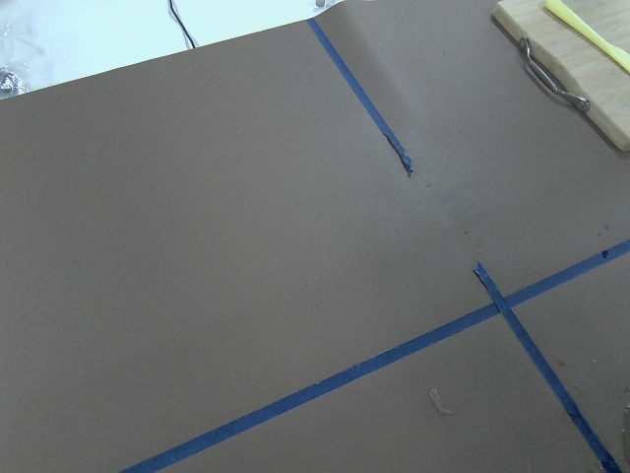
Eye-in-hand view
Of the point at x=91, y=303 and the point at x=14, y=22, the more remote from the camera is the point at x=14, y=22.
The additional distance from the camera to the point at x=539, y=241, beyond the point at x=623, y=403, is 0.066 m.
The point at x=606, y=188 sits 0.445 m from the camera.
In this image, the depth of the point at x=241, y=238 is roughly 0.408 m.
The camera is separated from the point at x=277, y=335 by 0.366 m.
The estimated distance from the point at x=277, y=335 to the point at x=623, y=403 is 0.272 m.
